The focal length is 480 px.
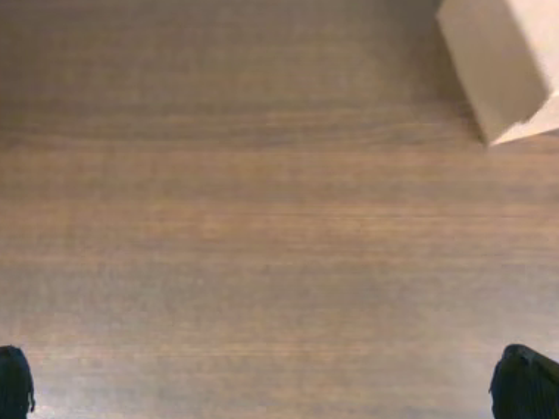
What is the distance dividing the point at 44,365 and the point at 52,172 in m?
0.16

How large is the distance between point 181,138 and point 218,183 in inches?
2.08

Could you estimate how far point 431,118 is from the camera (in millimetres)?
413

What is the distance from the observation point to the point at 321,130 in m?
0.41

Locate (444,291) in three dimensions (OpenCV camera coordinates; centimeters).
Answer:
(13.0, 6.5, 38.0)

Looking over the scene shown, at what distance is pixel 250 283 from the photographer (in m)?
0.39

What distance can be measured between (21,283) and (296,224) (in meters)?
0.23

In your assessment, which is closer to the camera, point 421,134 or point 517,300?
point 517,300

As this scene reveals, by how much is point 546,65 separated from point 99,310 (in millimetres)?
373

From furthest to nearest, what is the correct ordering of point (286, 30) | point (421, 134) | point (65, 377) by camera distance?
point (286, 30) > point (421, 134) > point (65, 377)

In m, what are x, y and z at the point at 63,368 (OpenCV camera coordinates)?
(-0.172, 0.126, 0.376)

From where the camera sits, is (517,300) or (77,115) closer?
(517,300)

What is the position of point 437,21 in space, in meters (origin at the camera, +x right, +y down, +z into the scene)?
(0.144, -0.172, 0.434)

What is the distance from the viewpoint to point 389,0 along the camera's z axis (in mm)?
441

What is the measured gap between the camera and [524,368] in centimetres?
8.7

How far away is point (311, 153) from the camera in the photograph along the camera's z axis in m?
0.41

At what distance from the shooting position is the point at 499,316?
374mm

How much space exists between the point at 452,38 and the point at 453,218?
159 mm

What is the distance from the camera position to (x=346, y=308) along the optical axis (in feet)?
1.25

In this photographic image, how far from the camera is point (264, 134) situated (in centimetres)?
41.5

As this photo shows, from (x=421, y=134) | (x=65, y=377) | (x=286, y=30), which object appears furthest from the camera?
(x=286, y=30)

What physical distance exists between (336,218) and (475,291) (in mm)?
123

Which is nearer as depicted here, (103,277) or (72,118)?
(103,277)
